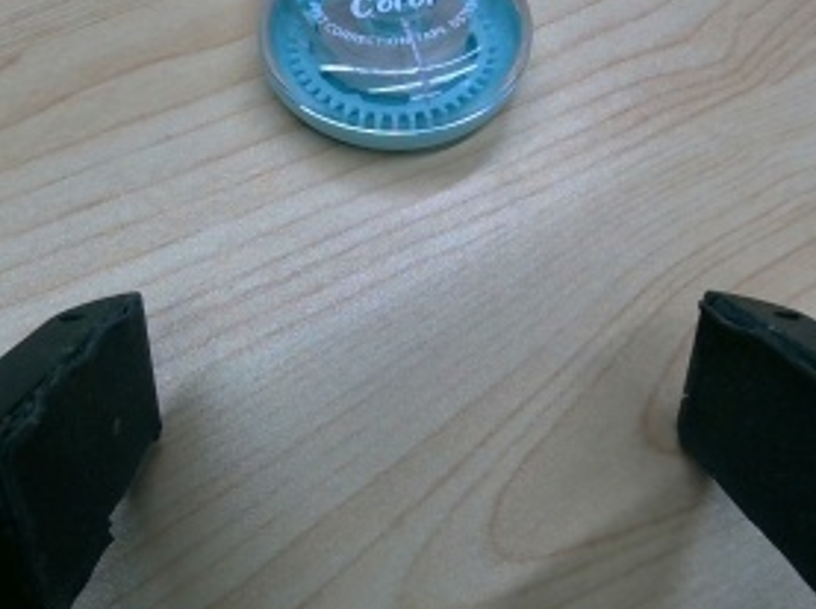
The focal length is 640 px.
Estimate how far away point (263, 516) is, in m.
0.10
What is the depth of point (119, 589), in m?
0.09
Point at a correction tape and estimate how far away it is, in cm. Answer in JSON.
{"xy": [396, 63], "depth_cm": 11.4}
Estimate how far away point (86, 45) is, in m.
0.13
